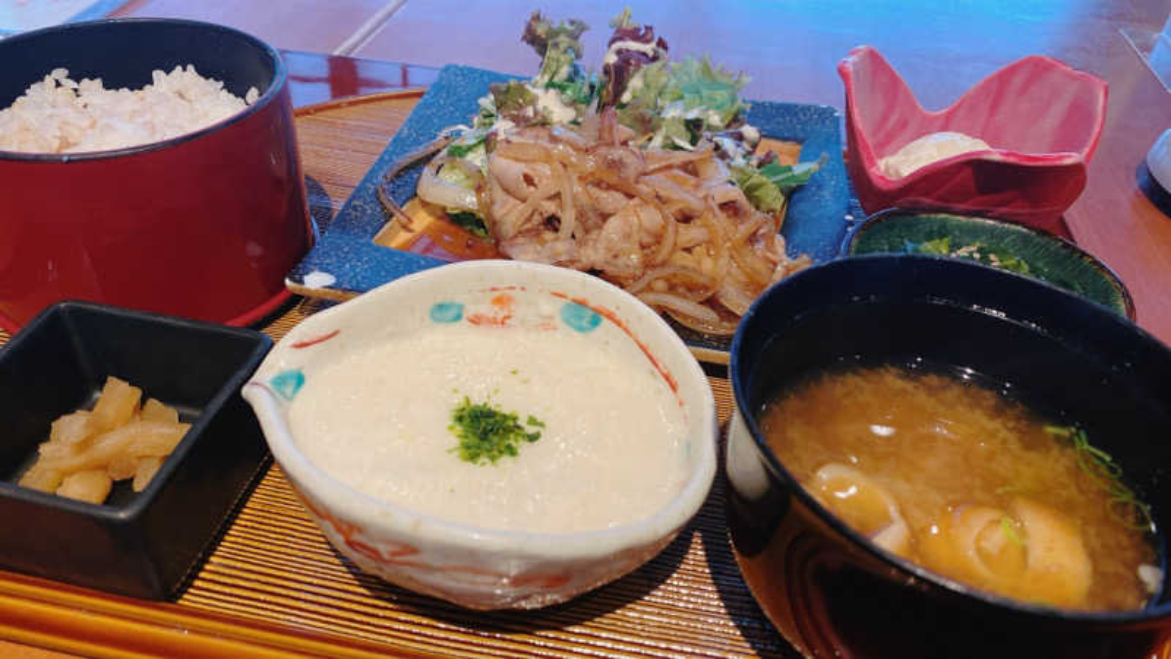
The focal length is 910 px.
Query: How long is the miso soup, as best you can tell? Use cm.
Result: 11.0 cm
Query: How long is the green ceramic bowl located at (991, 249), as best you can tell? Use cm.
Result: 10.6 cm
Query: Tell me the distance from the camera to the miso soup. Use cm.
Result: 23.3 cm
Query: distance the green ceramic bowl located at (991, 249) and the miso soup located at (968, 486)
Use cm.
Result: 15.5 cm
